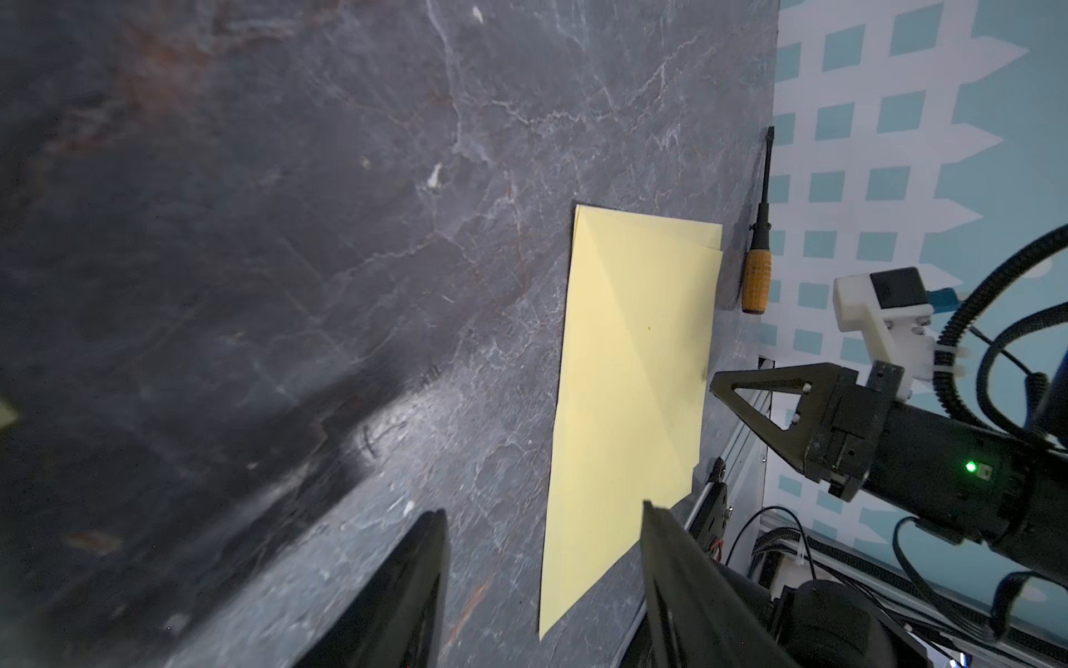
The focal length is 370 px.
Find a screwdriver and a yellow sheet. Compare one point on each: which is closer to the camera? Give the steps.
Screwdriver: pixel (758, 258), depth ~ 34.0 cm
Yellow sheet: pixel (643, 260), depth ~ 20.5 cm
Depths: 20.5 < 34.0
Answer: yellow sheet
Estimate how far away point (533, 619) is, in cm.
17.8
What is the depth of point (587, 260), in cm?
16.8
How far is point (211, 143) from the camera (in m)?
0.072
